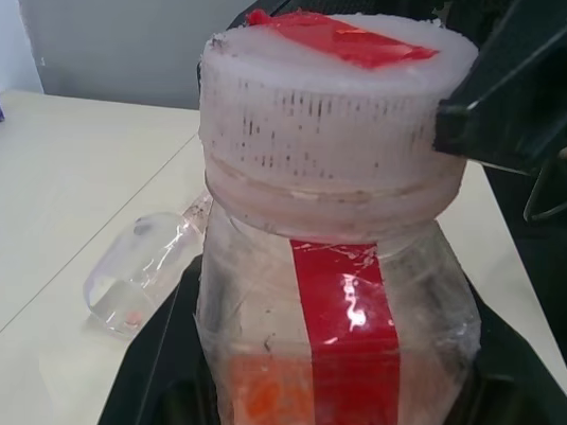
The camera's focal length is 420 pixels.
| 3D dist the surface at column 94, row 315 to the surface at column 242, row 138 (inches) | 11.4 |
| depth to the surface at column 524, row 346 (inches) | 2.5 |
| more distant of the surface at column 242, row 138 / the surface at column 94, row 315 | surface at column 94, row 315 |
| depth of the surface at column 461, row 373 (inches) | 2.3 |
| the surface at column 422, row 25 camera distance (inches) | 2.9 |
